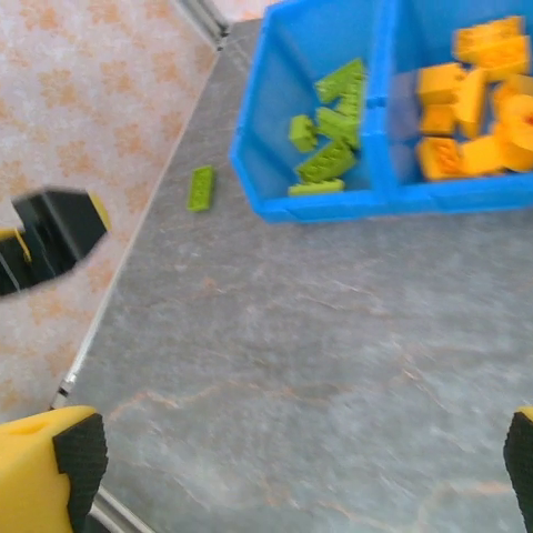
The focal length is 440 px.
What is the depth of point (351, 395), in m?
0.41
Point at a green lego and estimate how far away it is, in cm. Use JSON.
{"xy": [203, 177], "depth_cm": 60.8}
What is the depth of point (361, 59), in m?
0.53
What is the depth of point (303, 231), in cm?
50.4
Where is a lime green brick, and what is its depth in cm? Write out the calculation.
Location: (334, 160)
Opposite edges: (304, 181), (350, 148)
Size in the image = √((350 - 304)² + (181 - 148)²) = 57 px
True size ≈ 6.4 cm
Distance = focal length · true size / size in the image = 440 · 6.4 / 57 = 49.4 cm
